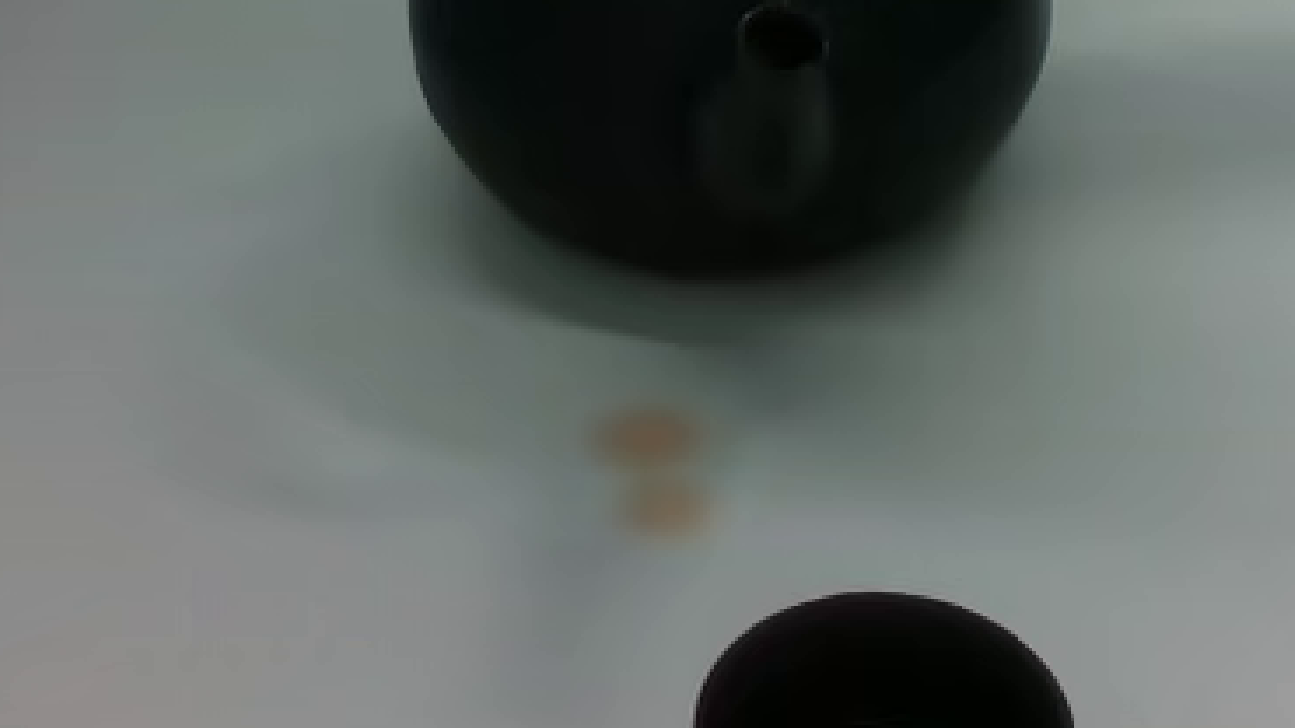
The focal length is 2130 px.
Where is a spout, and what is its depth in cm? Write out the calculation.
Position in the image: (768, 120)
Edges: (701, 110), (831, 110)
Size in the image = 831 − 701 = 130 px
True size ≈ 2.3 cm
Depth = focal length × true size / size in the image = 2130 × 2.3 / 130 = 37.7 cm
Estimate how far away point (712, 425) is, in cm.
39.6
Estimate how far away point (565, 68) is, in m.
0.402
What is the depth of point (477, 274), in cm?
44.9
